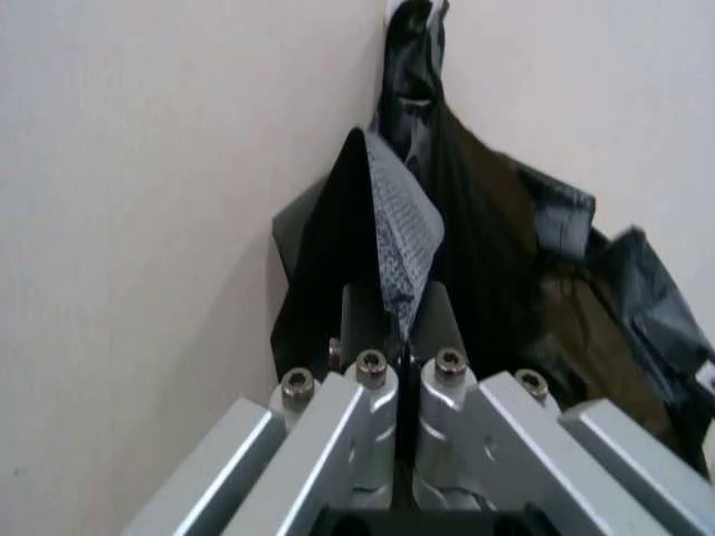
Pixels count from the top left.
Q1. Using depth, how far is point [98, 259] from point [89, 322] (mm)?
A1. Looks like 36mm.

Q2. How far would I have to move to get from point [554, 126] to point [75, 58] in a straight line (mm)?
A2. Straight line: 419mm.

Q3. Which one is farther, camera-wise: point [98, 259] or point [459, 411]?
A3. I think point [98, 259].

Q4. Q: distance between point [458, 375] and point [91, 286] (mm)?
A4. Roughly 262mm in a straight line.

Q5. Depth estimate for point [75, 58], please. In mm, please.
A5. Roughly 211mm from the viewpoint.

